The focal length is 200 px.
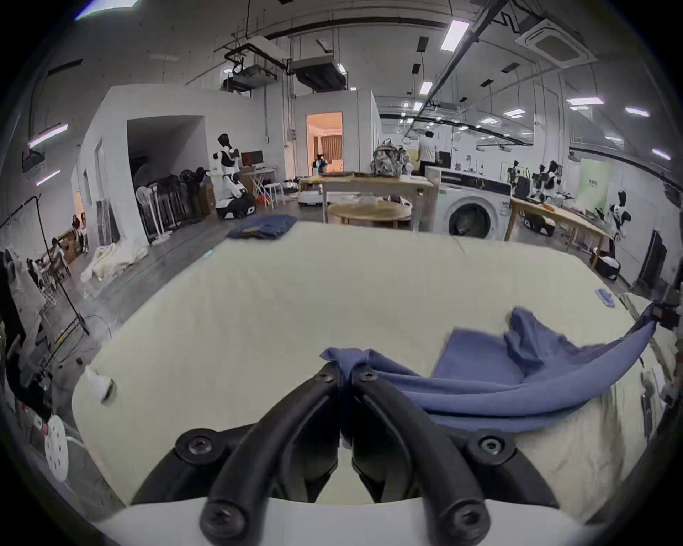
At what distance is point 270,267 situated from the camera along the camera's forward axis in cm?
59.6

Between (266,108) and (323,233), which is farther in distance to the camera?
(266,108)

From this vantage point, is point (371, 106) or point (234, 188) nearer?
point (234, 188)

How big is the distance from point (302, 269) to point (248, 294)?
0.17 m

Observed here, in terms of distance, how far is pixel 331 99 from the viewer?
4.58 m

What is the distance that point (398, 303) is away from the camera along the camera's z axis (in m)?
0.47

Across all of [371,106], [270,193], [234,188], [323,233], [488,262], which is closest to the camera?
[488,262]

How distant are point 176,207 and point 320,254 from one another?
4654 mm

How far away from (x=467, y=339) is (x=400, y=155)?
60.55 inches

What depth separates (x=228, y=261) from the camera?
627 millimetres

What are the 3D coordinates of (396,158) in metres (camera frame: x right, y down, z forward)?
(0.425, -0.903, 1.391)

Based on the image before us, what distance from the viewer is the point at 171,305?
0.42 metres

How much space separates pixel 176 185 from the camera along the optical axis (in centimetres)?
313.8

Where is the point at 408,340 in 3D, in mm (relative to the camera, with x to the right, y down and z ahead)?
(131, 131, 371)

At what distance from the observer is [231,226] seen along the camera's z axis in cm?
290.1

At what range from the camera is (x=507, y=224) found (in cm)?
121.4

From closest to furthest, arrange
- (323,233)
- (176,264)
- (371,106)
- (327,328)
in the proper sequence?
(327,328) → (323,233) → (176,264) → (371,106)

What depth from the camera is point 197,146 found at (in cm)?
327.2

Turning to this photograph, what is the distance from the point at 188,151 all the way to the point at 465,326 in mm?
5802

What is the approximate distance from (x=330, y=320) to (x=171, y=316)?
40.9cm

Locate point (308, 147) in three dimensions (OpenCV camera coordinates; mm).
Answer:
(-1034, -3973, 5542)

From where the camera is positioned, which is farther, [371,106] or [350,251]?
[371,106]

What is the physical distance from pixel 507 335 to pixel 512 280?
311mm
